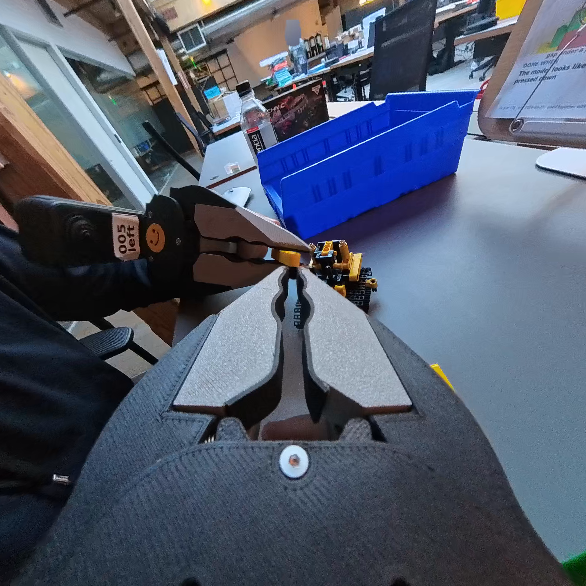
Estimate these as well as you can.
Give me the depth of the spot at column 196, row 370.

About 7.4 cm from the camera.

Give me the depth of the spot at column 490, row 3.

About 268.7 cm from the camera.

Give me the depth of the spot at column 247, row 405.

About 6.7 cm from the camera.

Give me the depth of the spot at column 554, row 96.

About 24.9 cm from the camera.

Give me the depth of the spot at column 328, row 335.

About 8.7 cm from the camera.

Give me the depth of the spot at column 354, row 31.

About 424.4 cm from the camera.

